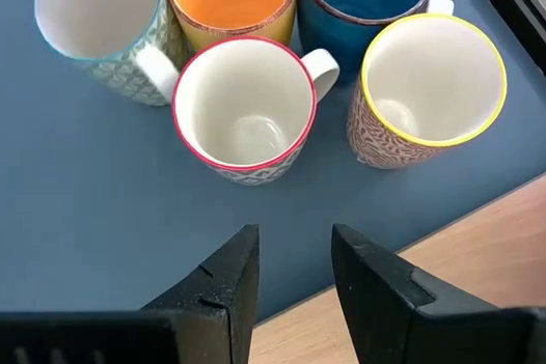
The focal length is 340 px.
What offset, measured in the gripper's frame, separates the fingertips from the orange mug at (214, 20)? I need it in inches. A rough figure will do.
left by 2 inches, then up by 3 inches, then forward by 6 inches
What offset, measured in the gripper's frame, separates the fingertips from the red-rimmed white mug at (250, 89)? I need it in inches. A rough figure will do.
left by 1 inch, then up by 1 inch, then forward by 7 inches
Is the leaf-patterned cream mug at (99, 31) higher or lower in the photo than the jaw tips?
higher
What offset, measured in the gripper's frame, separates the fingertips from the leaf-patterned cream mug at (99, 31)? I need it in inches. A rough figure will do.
left by 5 inches, then up by 3 inches, then forward by 7 inches
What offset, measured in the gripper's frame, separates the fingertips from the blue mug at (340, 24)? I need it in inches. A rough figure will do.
right by 1 inch, then up by 3 inches, then forward by 6 inches
